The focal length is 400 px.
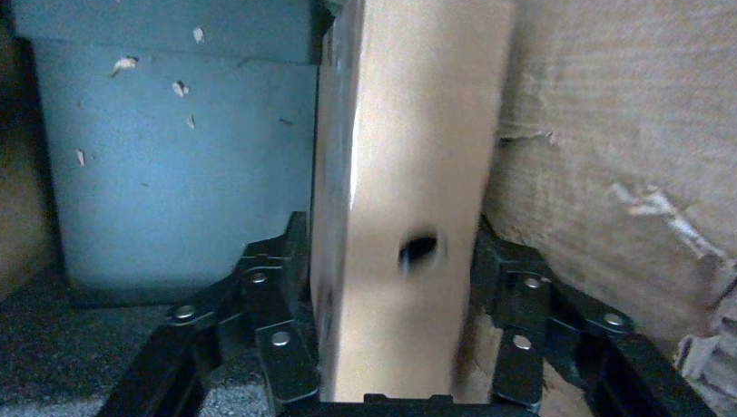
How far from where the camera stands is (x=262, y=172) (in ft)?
0.89

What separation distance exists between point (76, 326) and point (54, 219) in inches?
2.81

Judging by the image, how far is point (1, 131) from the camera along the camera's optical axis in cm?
23.7

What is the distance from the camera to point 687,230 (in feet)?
0.33

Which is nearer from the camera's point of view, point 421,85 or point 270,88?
point 421,85

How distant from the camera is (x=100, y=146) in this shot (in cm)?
24.3

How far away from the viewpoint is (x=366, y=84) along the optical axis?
0.12 m

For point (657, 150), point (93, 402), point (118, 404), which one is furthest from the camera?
point (93, 402)

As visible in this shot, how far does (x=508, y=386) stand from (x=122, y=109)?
258 mm

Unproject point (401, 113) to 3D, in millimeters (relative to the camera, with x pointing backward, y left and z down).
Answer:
(-121, -10, -29)

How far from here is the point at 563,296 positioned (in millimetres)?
110

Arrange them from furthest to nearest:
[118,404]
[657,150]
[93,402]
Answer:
[93,402], [657,150], [118,404]

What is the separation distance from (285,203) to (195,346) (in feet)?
0.64

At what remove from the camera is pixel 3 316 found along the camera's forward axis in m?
0.24

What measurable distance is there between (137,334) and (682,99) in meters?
0.29

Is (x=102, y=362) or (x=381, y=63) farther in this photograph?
(x=102, y=362)

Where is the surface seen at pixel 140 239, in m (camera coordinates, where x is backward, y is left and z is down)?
(-0.267, 0.156, 0.021)

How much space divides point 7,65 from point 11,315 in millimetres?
153

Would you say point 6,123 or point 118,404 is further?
point 6,123

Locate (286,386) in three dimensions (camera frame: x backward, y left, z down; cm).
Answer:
(-7.6, 1.6, 3.5)

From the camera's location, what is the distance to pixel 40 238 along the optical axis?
27.6 centimetres

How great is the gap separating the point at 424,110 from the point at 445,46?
0.064 feet

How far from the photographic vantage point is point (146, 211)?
26.2 cm
